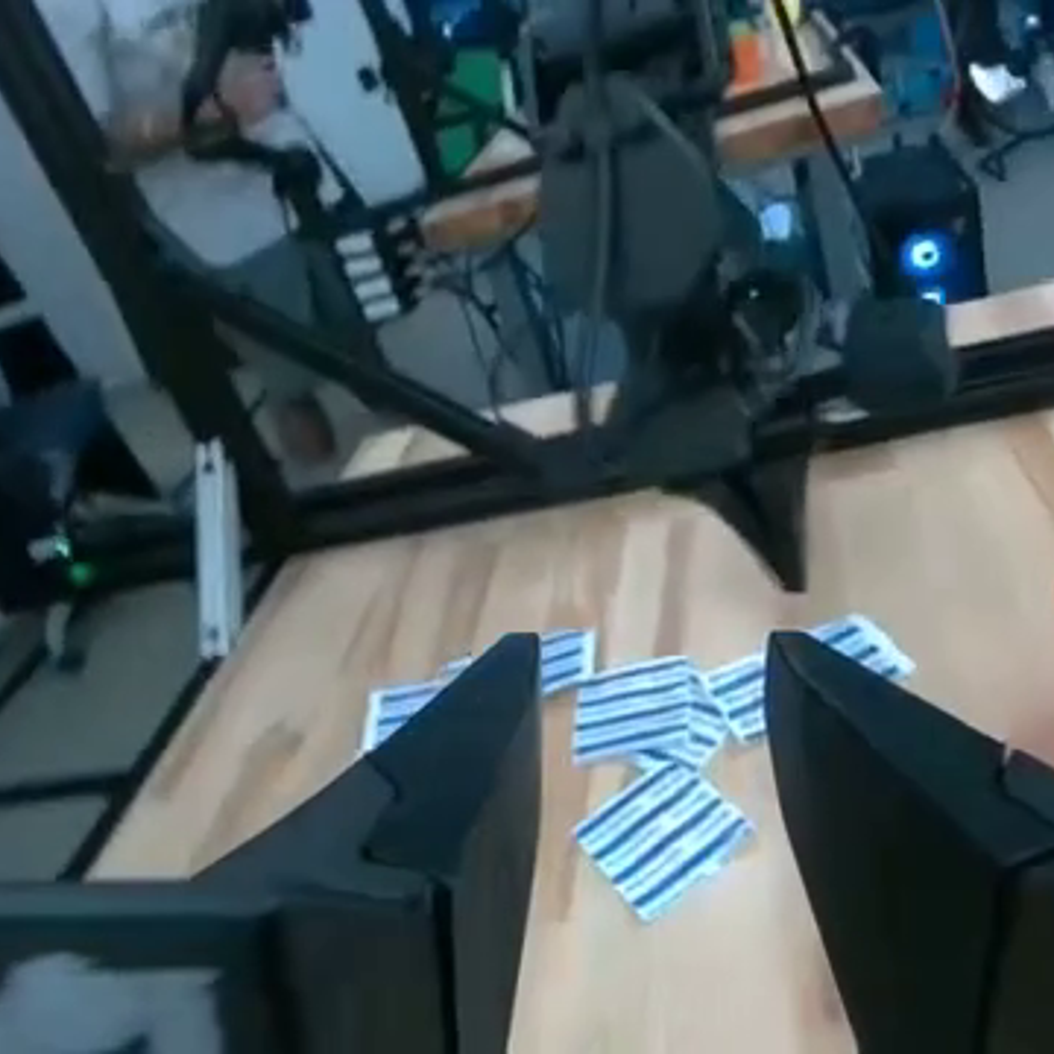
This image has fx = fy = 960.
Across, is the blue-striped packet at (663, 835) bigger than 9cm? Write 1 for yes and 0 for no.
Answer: 0
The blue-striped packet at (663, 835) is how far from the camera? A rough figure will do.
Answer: I'd estimate 41cm.
